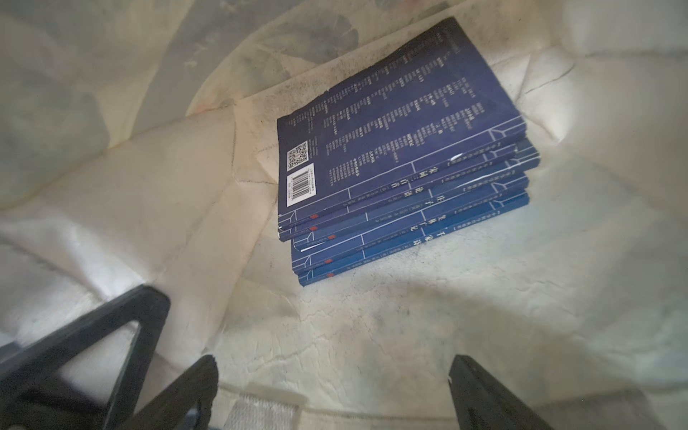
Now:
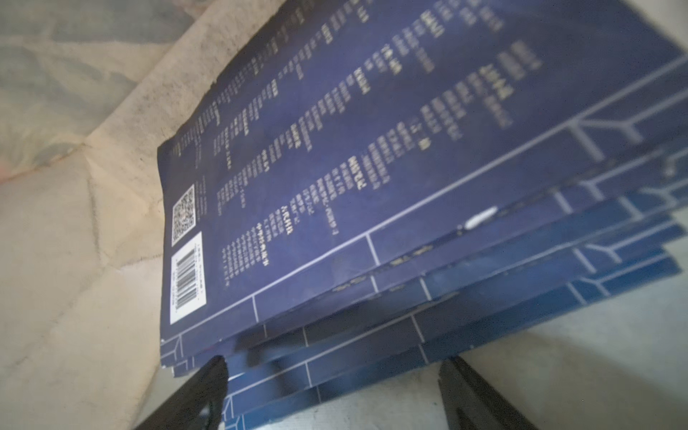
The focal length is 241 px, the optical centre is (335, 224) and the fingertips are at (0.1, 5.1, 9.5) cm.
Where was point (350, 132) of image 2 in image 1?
[409, 124]
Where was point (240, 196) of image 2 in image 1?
[343, 147]
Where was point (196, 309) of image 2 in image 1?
[308, 197]
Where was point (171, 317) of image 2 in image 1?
[288, 203]
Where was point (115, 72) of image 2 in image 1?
[287, 70]
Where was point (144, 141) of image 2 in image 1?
[270, 111]
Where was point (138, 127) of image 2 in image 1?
[272, 101]
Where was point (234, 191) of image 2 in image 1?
[339, 145]
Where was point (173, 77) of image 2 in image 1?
[308, 80]
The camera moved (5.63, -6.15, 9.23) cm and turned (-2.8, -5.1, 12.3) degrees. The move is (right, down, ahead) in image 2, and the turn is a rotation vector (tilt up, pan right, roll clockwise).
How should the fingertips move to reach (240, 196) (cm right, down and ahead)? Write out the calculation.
In image 1: (343, 147)
Lens distortion: small
With the camera's turn undone = (343, 147) rotated by (2.8, 5.1, -12.3) degrees = (346, 131)
Parallax in x = 346 - 240 = 106 px
Pixels from centre = 346 - 335 = 11 px
Depth = (focal length * move right - pixels from centre * move ahead) / parallax = (241 * 5.63 - 11 * 9.23) / 106 = (1356.83 - 101.53) / 106 = 1255.3 / 106 = 11.8 cm
Right of the camera = (x - centre x) * depth / focal length = (240 - 335) * 11.8 / 241 = -4.7 cm
Down from the camera = (y - centre y) * depth / focal length = (196 - 224) * 11.8 / 241 = -1.4 cm
From the fingertips = (right, down, depth) - fingertips = (-4.7, -1.4, 11.8) - (0.1, 5.1, 9.5) = (-4.8, -6.5, 2.3) cm
Between the fingers? no
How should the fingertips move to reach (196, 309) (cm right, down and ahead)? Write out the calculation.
In image 1: (308, 197)
Lens distortion: small
With the camera's turn undone = (308, 197) rotated by (2.8, 5.1, -12.3) degrees = (323, 189)
Parallax in x = 323 - 196 = 127 px
Pixels from centre = 323 - 335 = -12 px
Depth = (focal length * move right - pixels from centre * move ahead) / parallax = (241 * 5.63 - (-12) * 9.23) / 127 = (1356.83 - (-110.76)) / 127 = 1467.59 / 127 = 11.6 cm
Right of the camera: about -6.7 cm
Down from the camera: about 3.8 cm
From the fingertips = (right, down, depth) - fingertips = (-6.7, 3.8, 11.6) - (0.1, 5.1, 9.5) = (-6.8, -1.3, 2.1) cm
Between the fingers? no
